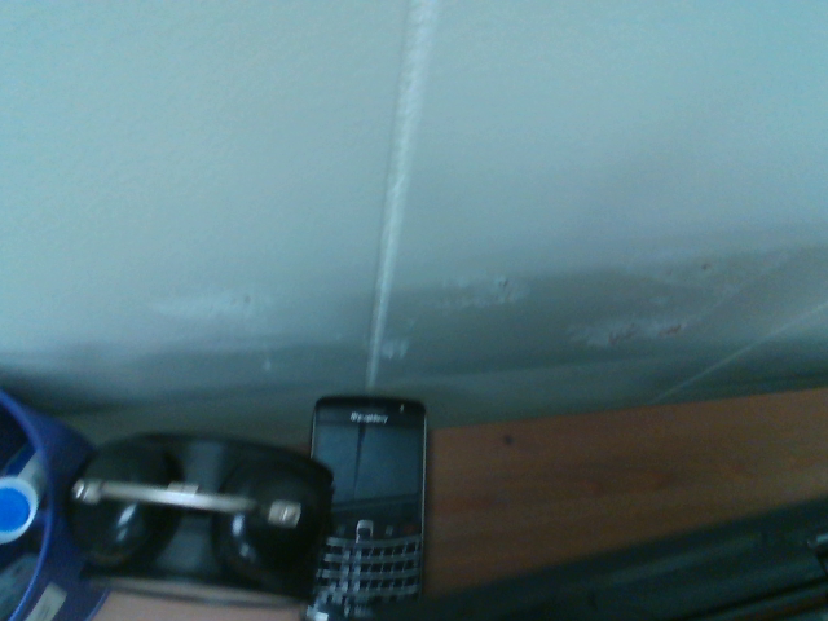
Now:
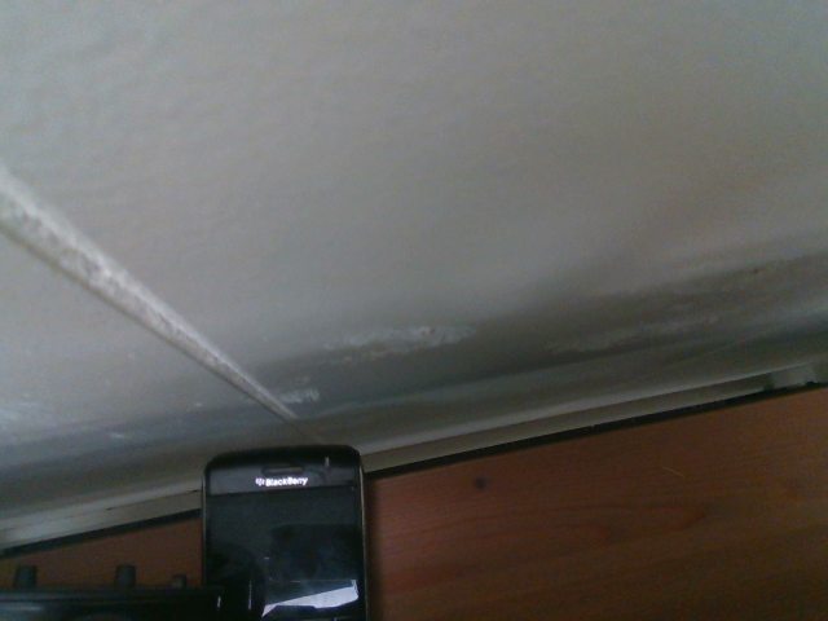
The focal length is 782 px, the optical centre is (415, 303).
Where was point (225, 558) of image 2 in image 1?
[326, 467]
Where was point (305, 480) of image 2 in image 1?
[386, 419]
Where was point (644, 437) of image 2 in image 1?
[631, 419]
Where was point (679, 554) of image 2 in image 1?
[652, 506]
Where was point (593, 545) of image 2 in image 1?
[588, 493]
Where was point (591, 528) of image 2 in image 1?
[588, 480]
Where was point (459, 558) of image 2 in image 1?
[490, 491]
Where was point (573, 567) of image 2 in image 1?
[573, 507]
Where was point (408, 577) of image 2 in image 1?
[452, 501]
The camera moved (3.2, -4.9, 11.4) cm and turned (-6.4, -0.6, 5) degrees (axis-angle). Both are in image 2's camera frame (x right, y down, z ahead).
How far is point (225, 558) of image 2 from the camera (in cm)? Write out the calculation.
In image 1: (326, 467)
Lens distortion: small
With the camera's turn undone = (326, 467) rotated by (6.4, 0.6, -5) degrees = (346, 384)
Disparity in y = 384 - 558 = -174 px
Pixels from centre = 384 - 303 = 81 px
Depth = (focal length × move down - pixels from centre × move ahead) / disparity = (782 × (-4.9) - 81 × 11.4) / (-174) = (-3831.8 - 923.4) / (-174) = -4755.2 / (-174) = 27.3 cm
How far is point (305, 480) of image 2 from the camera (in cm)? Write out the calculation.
In image 1: (386, 419)
Lens distortion: small
With the camera's turn undone = (386, 419) rotated by (6.4, 0.6, -5) degrees = (401, 333)
Disparity in y = 333 - 480 = -147 px
Pixels from centre = 333 - 303 = 30 px
Depth = (focal length × move down - pixels from centre × move ahead) / disparity = (782 × (-4.9) - 30 × 11.4) / (-147) = (-3831.8 - 342) / (-147) = -4173.8 / (-147) = 28.4 cm
